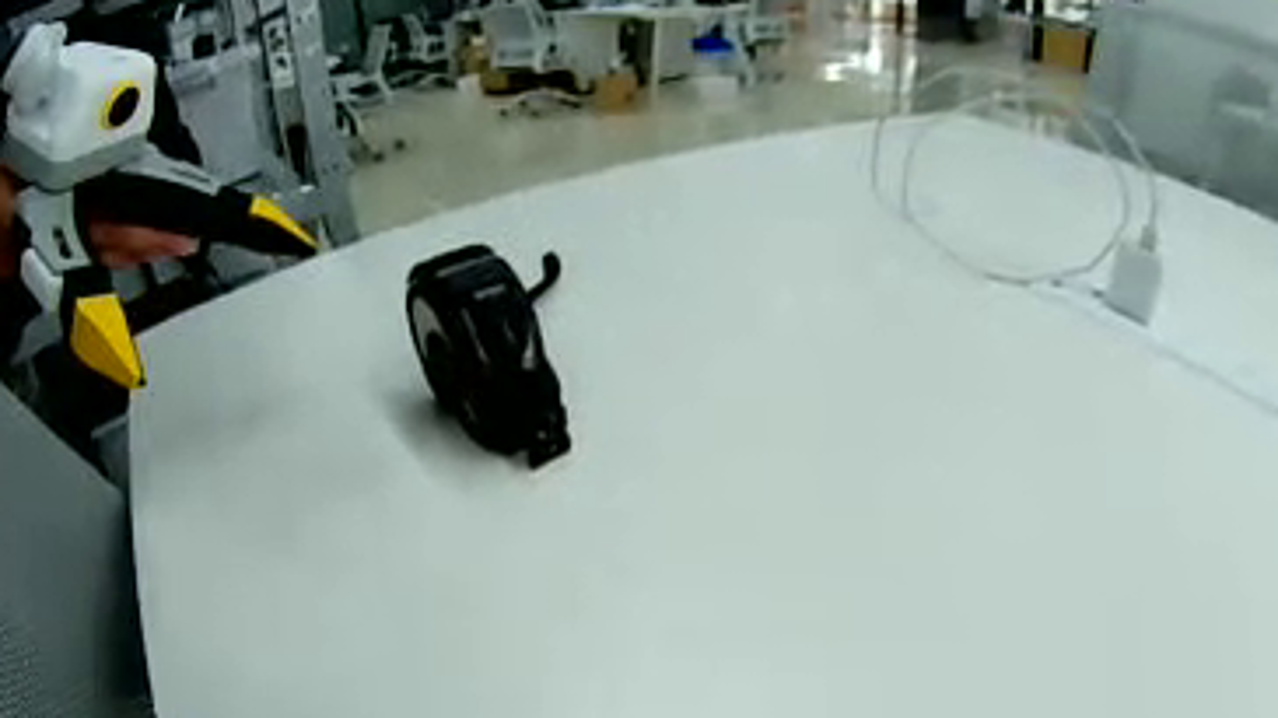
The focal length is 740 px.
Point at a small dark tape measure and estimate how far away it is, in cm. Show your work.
Location: (495, 351)
Edge pixels: (480, 245), (492, 448)
Span in the image = sqrt((492 - 480)^2 + (448 - 245)^2) = 203 px
Actual span: about 9.6 cm
Depth = focal length * actual span / span in the image = 740 * 9.6 / 203 = 35.0 cm
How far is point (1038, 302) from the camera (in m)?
0.452
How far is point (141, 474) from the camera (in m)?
0.344
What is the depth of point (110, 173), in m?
0.287
